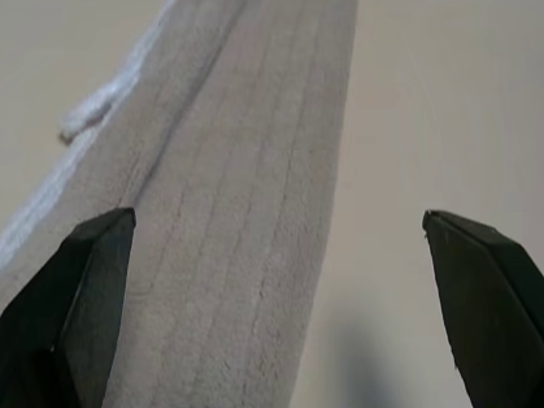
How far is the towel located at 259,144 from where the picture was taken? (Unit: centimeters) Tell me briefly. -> Roughly 20.4 centimetres.
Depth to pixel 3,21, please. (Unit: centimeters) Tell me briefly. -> About 27.0 centimetres from the camera.
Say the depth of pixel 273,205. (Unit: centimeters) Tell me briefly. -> Maybe 18.6 centimetres.
